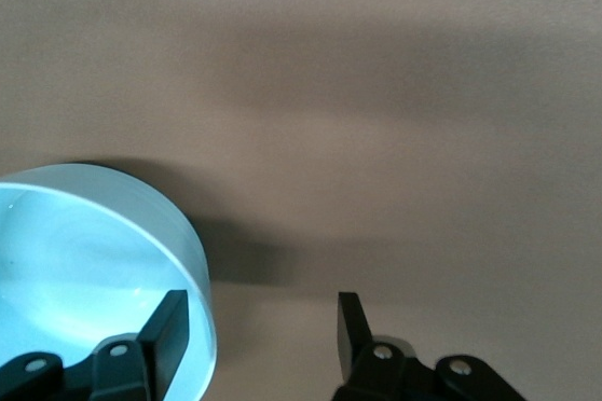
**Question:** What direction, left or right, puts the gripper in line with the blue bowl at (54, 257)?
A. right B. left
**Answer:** B

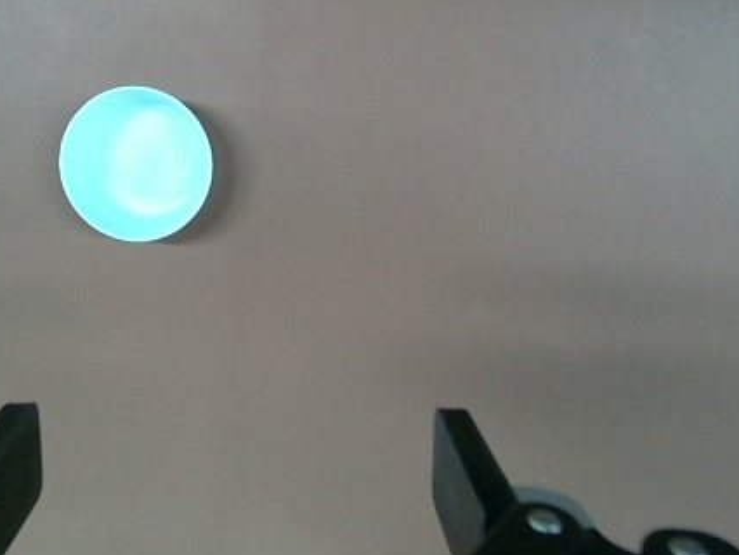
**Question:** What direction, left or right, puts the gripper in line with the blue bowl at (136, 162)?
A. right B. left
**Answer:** B

